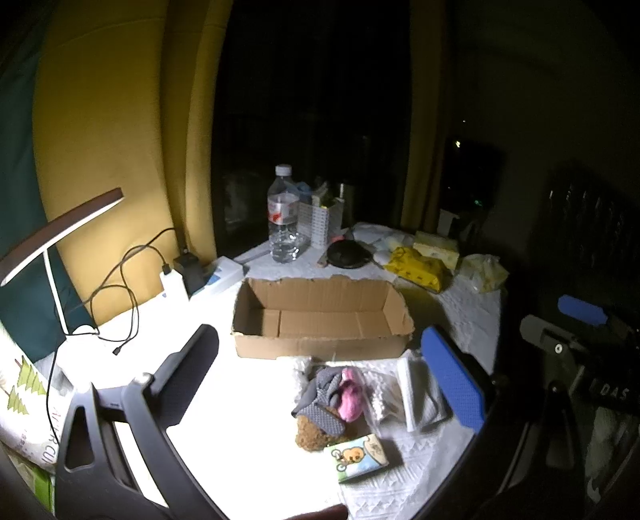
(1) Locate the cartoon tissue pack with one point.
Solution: (360,456)
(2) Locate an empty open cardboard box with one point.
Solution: (320,320)
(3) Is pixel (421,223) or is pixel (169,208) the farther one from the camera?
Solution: Pixel (421,223)
